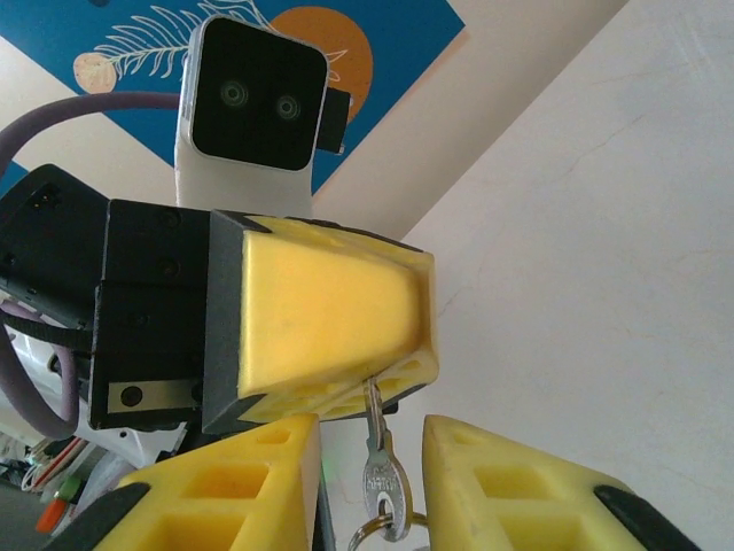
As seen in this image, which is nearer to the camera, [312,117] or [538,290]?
[312,117]

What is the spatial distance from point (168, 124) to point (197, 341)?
54.4cm

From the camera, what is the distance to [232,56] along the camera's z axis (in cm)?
14.2

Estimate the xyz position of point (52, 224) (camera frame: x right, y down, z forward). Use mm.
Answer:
(-125, -20, 179)

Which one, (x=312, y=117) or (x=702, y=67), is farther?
(x=702, y=67)

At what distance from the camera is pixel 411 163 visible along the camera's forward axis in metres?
0.67

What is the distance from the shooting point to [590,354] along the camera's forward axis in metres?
0.33

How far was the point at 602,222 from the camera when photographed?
0.39 m

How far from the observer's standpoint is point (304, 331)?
0.08m

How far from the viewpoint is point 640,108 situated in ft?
1.46

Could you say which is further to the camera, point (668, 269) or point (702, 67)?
point (702, 67)

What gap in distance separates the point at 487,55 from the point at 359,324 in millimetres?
660

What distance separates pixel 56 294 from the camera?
183 millimetres

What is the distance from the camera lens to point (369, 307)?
0.08 meters

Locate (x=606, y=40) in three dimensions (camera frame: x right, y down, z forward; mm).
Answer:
(311, -302, 574)

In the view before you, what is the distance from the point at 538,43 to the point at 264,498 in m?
0.73

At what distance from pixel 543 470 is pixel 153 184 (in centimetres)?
65.7
